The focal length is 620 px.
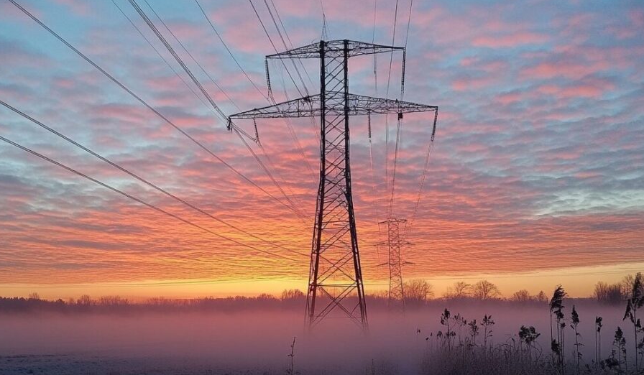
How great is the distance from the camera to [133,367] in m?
40.6

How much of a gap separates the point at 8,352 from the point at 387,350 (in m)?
44.3

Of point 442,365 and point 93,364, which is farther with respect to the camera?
point 93,364

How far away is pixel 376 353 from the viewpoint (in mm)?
38429

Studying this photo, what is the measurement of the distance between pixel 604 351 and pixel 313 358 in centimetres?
2461

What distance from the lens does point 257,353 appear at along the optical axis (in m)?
51.3

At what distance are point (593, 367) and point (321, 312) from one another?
49.3 feet

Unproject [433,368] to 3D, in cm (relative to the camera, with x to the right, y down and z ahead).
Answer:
(515, 841, 2882)

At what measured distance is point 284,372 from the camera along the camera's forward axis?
30994 mm

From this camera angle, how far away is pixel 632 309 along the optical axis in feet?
69.1

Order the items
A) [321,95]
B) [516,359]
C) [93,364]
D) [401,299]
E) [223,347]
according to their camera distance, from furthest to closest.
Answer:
[401,299] > [223,347] > [93,364] > [321,95] > [516,359]

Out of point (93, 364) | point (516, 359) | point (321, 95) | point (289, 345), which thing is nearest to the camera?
point (516, 359)

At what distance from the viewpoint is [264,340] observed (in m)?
70.5

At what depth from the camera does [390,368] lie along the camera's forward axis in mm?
30246

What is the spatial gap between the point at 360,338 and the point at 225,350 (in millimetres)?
21276

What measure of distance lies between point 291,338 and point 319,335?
22.2 meters

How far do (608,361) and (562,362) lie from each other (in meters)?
3.28

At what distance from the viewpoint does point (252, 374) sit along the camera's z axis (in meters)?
31.8

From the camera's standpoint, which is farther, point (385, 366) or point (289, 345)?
point (289, 345)

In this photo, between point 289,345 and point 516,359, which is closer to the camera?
point 516,359

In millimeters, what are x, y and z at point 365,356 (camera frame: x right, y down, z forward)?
(2610, 10158, 37338)

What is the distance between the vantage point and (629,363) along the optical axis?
33.5m

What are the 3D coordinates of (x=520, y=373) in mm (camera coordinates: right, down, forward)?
(7114, 6701, 22335)
